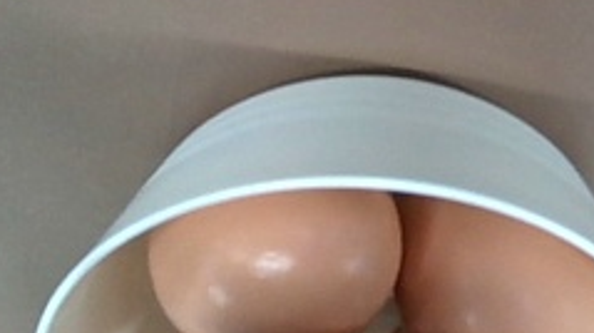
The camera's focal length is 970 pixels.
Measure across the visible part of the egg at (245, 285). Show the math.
Actual size ~ 4.2 cm
Edge pixels: (159, 303), (397, 255)
Size in the image = sqrt((397 - 159)**2 + (303 - 255)**2) = 243 px
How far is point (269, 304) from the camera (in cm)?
15.4
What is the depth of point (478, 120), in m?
0.171
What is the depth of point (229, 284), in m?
0.153
